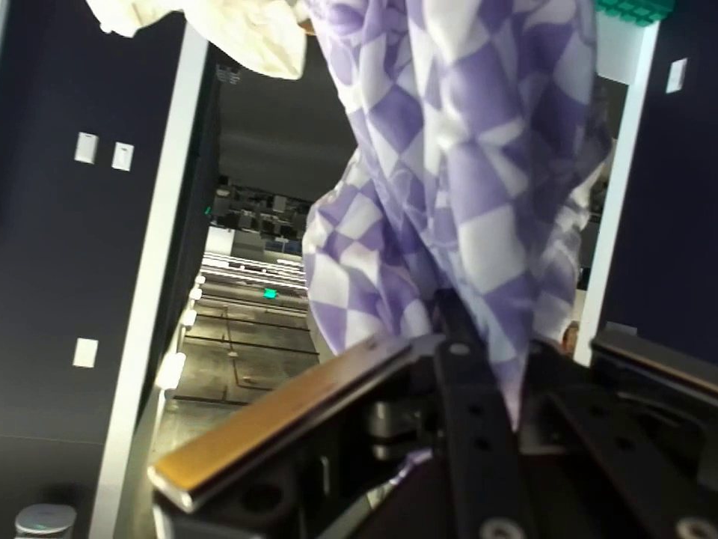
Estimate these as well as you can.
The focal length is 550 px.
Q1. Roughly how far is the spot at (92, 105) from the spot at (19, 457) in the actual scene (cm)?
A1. 132.6cm.

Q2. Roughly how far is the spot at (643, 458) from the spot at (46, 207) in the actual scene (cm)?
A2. 221.2cm.

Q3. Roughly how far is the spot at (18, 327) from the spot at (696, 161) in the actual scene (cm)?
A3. 234.5cm.

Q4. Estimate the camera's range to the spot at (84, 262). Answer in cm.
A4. 203.3cm.

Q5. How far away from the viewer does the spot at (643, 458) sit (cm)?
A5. 8.7cm.

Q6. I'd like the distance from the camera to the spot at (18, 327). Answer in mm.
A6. 1996mm.

